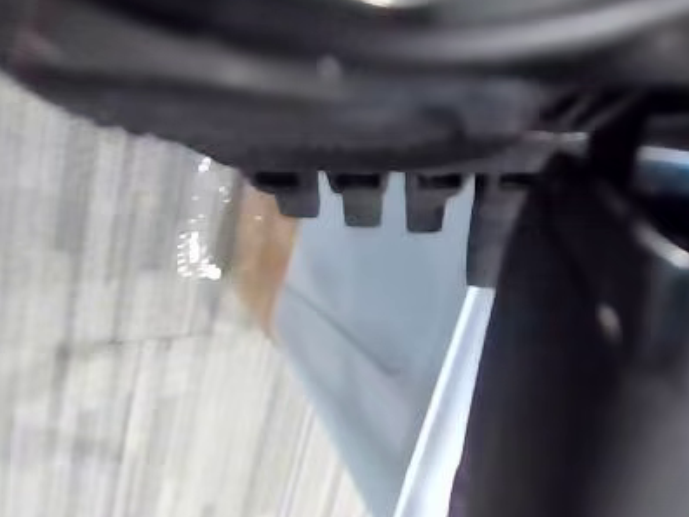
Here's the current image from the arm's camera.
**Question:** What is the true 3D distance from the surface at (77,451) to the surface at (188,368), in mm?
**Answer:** 181 mm

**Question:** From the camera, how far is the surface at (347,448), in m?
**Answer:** 0.43 m

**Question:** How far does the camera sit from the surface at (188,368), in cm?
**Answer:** 84 cm

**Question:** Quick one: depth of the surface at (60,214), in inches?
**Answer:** 25 in

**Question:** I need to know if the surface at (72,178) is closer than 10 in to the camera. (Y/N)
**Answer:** N

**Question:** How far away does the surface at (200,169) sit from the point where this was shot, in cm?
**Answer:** 71 cm

